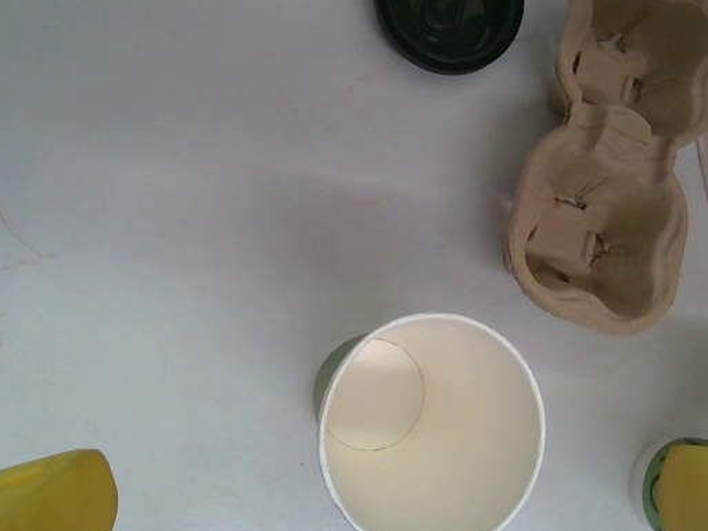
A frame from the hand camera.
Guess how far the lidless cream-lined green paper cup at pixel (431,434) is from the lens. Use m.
0.281

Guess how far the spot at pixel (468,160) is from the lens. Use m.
0.327

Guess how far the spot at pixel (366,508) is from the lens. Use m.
0.210

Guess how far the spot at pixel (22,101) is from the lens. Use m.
0.279

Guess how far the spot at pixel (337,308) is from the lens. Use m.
0.302

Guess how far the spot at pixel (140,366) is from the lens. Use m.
0.278

